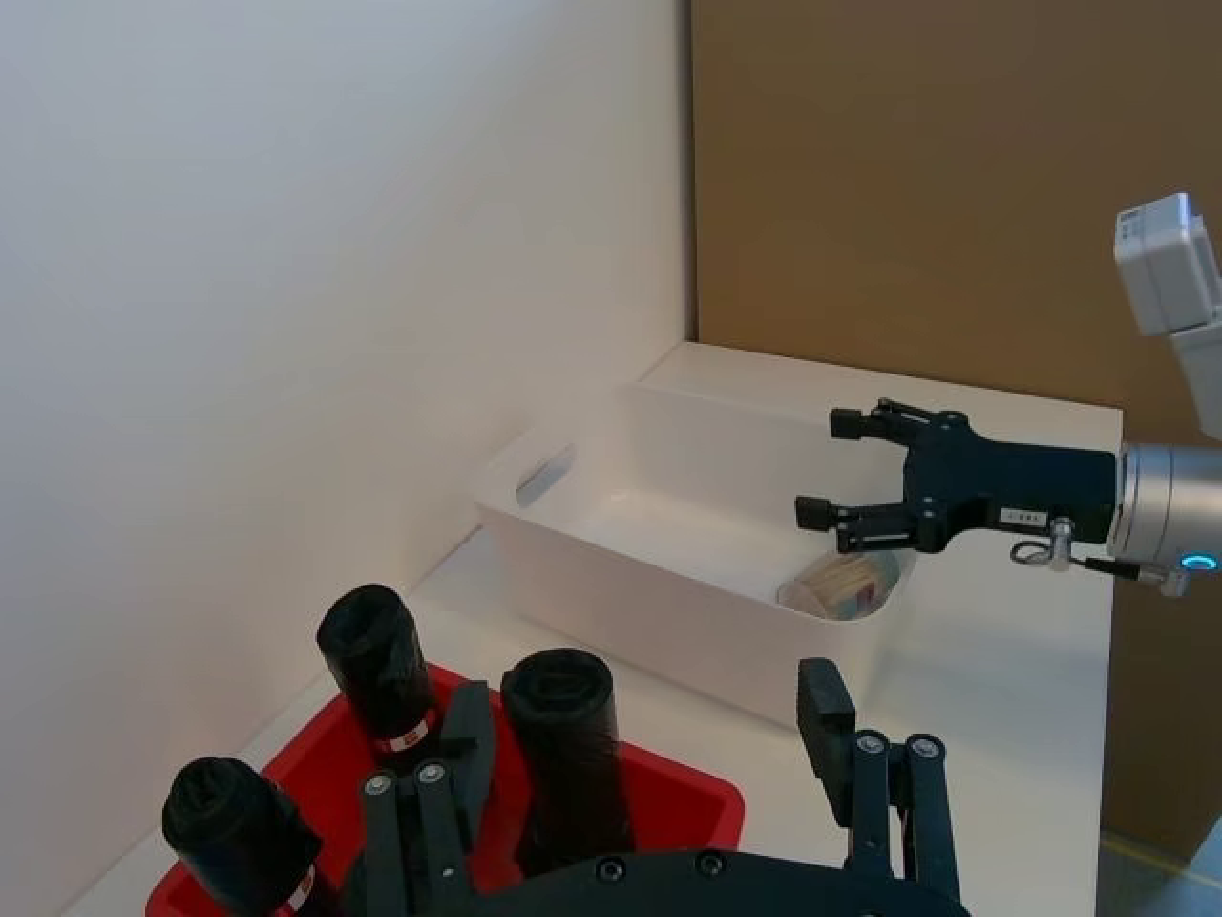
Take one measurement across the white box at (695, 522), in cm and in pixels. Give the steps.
Actual span ≈ 21.8 cm
Edge pixels: (652, 670), (730, 402)
Apparent span = √((730 − 652)² + (670 − 402)²) = 279 px
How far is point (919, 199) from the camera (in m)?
0.781
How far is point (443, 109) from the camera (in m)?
0.551
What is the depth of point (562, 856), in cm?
36.2
